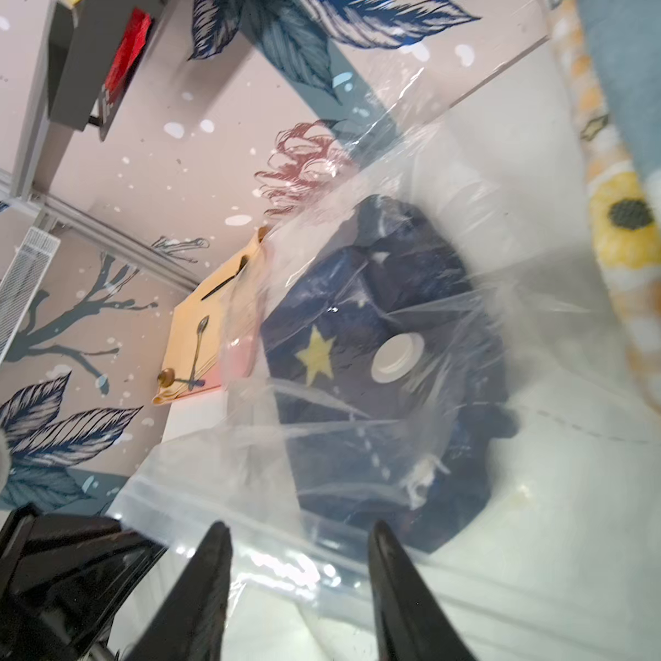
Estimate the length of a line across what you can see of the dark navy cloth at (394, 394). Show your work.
True size ≈ 33.5 cm
Edge pixels: (353, 214), (430, 551)
Size in pixels = √((430 - 353)² + (551 - 214)²) = 346 px
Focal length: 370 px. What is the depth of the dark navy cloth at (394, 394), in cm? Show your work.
Distance from the camera = focal length × true size / size in pixels = 370 × 33.5 / 346 = 35.8 cm
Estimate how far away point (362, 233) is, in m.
0.421
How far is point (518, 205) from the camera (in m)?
0.347
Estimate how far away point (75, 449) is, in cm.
74.5
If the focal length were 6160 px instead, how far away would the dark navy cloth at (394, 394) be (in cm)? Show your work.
Distance from the camera = focal length × true size / size in pixels = 6160 × 33.5 / 346 = 596.4 cm
